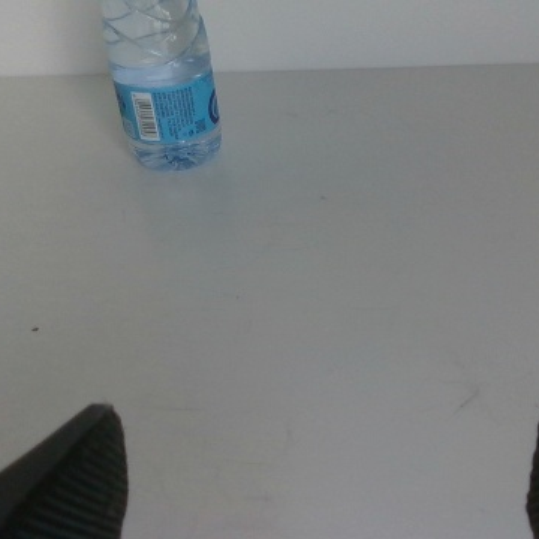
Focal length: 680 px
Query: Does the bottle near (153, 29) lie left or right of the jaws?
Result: Left.
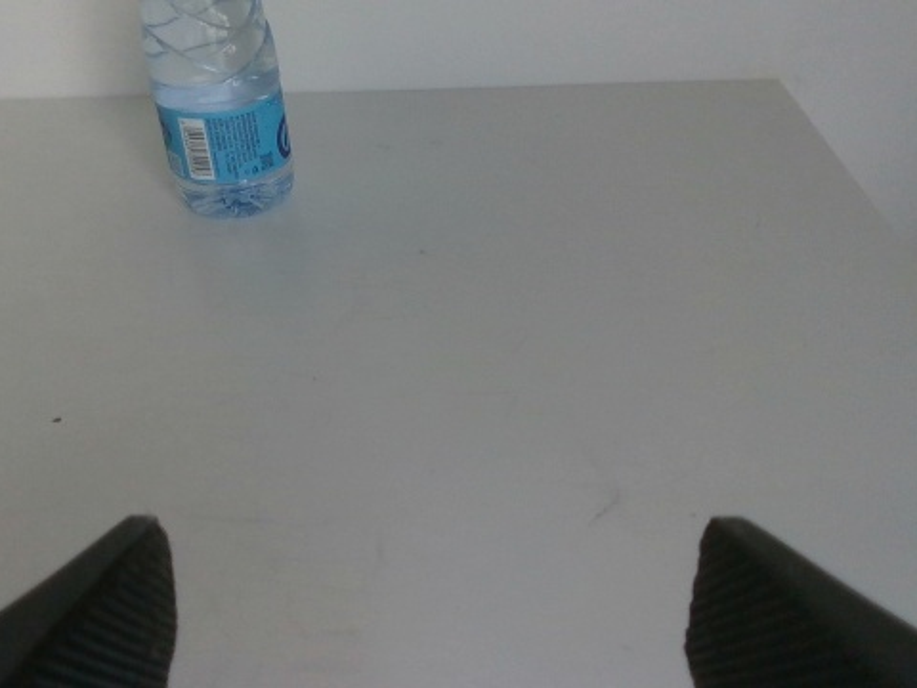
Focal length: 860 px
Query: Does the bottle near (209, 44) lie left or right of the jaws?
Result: Left.
